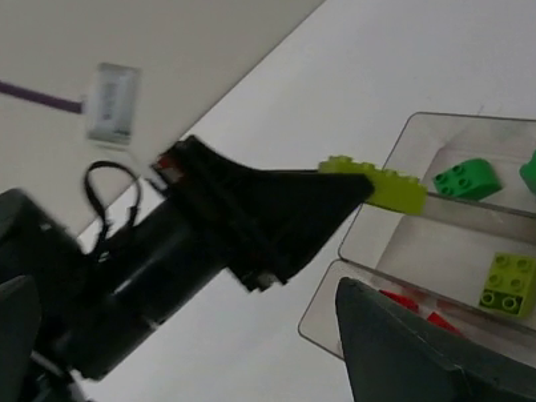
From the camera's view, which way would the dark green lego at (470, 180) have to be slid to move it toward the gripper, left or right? Left
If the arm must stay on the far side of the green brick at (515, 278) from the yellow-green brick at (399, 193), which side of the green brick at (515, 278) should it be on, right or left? Right
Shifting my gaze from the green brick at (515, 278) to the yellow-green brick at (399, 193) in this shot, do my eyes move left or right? Left
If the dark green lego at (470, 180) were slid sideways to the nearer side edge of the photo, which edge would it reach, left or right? Right
